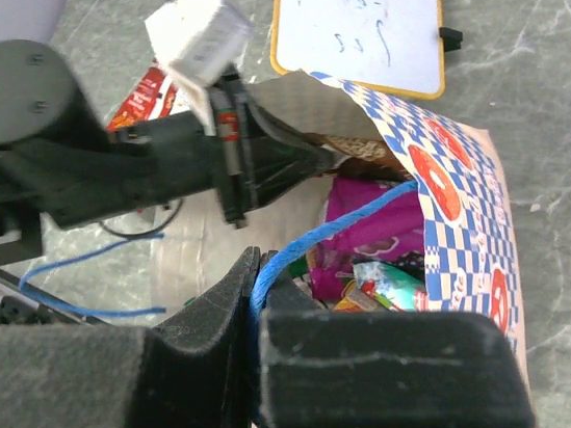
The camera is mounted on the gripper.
What's the distance from my viewpoint to the spot at pixel 468,90 (millimeters)? 505 mm or so.
Give the depth of the spot at pixel 170,3 relative to the camera. (in millimeters) 209 mm from the camera.
Range to the spot at pixel 24,126 (millimeters)? 173 mm from the camera.
How far off is the spot at pixel 356,169 from whoever took this picture (millimeters)? Roughly 359 mm from the viewpoint.
Which of the spot at pixel 555,61 and the spot at pixel 449,415 is at the greater distance from the camera? It would be the spot at pixel 555,61.
Checking: how far is the spot at pixel 103,115 from my camera right now (millimeters)? Its depth is about 720 mm.
Let me check the distance from the spot at pixel 170,3 to the spot at pixel 103,115. (in millimeters) approx 580 mm
